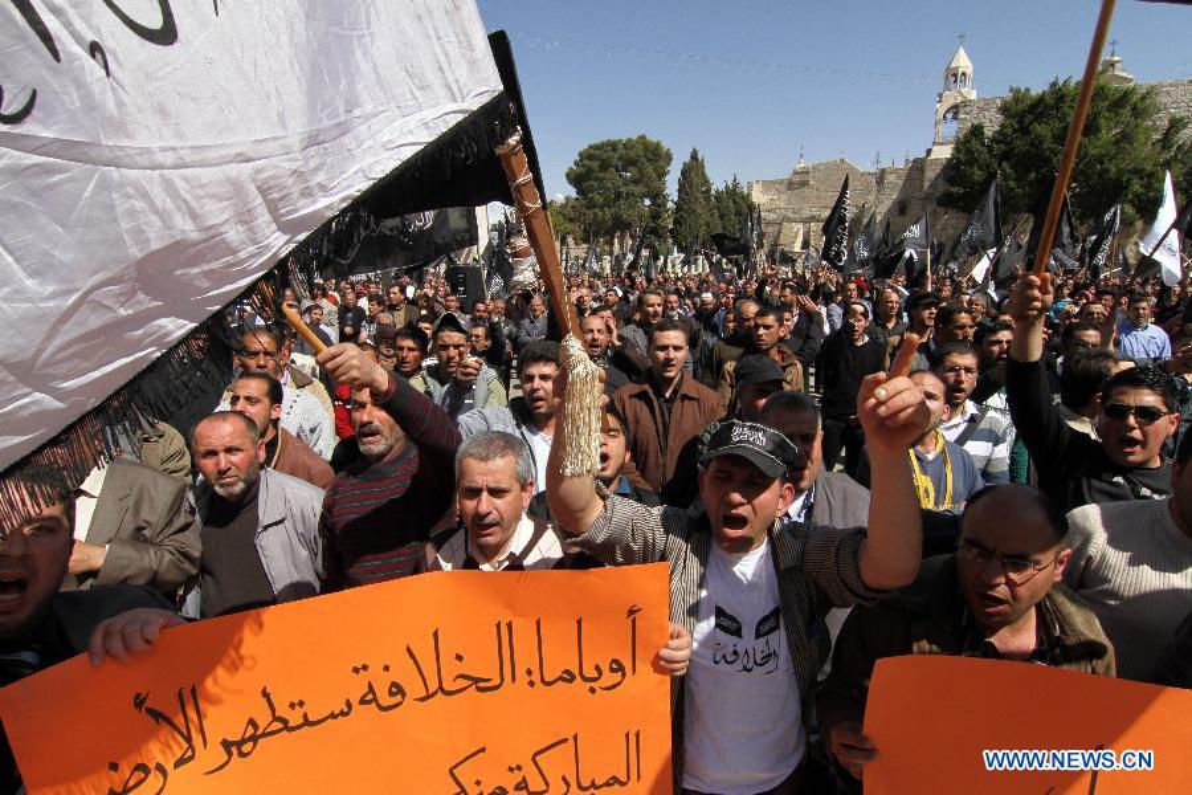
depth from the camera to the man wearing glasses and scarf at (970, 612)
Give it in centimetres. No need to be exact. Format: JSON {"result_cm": 150}
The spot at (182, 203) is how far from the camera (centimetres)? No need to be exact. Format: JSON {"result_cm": 100}
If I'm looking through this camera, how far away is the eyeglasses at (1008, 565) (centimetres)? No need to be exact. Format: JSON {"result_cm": 145}
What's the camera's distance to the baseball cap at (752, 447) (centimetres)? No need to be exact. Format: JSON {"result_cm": 154}
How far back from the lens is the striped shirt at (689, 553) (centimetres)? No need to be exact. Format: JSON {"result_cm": 161}
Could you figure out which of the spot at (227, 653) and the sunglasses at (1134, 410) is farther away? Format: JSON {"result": "sunglasses at (1134, 410)"}
